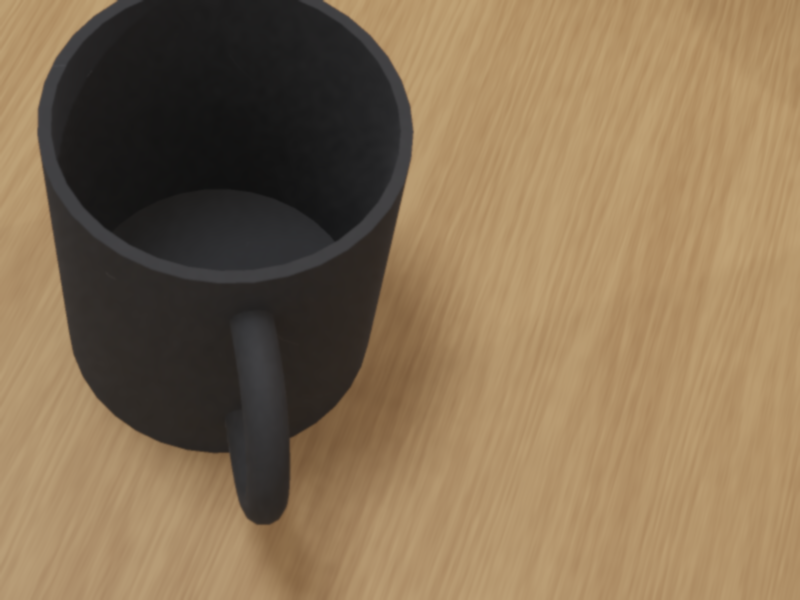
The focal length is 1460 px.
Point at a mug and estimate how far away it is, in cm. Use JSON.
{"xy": [223, 188], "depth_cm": 42.4}
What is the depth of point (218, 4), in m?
0.353
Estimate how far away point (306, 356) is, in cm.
35.2
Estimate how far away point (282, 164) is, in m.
0.408
